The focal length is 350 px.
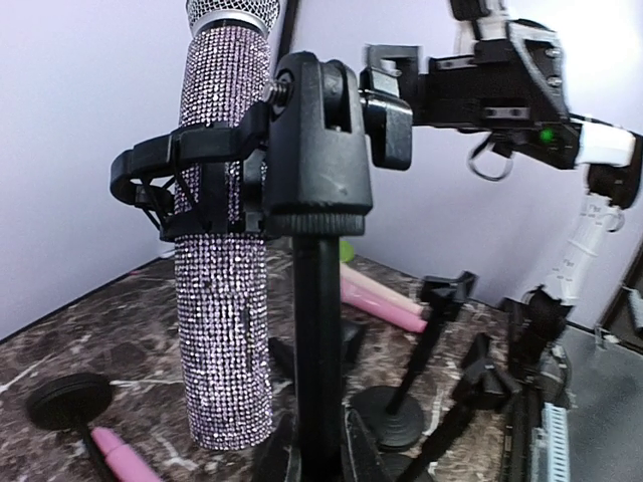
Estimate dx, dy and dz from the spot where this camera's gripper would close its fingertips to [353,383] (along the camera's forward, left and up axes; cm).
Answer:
(38.8, -5.7, -15.4)

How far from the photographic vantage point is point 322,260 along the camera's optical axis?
68 mm

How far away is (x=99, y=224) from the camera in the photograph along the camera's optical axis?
0.534 metres

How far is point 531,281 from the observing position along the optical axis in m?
0.724

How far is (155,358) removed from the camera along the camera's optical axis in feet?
1.466

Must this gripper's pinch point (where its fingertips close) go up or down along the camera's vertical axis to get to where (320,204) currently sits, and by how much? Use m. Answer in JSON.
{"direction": "up", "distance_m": 0.061}

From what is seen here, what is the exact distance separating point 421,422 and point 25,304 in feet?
2.099

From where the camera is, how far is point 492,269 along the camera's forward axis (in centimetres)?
76.6

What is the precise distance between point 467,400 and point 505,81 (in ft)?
0.775

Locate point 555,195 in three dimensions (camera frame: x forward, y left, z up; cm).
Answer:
(64.1, -54.6, 10.7)

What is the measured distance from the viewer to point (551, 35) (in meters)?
0.161

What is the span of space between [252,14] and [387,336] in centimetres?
55.3

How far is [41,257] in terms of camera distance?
0.439 metres

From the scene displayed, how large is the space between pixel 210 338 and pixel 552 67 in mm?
252

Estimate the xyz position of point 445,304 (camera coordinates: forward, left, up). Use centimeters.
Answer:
(31.6, -12.9, -6.0)

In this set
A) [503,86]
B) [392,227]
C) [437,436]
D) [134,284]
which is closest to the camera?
[503,86]

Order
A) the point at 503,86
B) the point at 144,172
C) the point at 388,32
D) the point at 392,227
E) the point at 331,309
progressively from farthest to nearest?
1. the point at 392,227
2. the point at 388,32
3. the point at 503,86
4. the point at 144,172
5. the point at 331,309

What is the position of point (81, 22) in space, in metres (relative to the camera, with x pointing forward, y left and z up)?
(0.356, 0.342, 0.325)

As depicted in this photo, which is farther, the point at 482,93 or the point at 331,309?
the point at 482,93

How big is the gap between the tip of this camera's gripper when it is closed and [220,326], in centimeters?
5.3

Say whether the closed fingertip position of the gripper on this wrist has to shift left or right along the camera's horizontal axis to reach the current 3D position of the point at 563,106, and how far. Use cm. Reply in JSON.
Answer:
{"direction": "right", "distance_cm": 16.0}

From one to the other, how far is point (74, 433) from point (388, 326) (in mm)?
533

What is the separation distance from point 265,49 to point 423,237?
2.456 ft

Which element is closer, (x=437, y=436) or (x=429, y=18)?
(x=437, y=436)

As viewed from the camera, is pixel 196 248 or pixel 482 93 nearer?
pixel 196 248

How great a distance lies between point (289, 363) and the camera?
462mm

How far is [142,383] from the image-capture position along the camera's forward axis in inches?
15.82
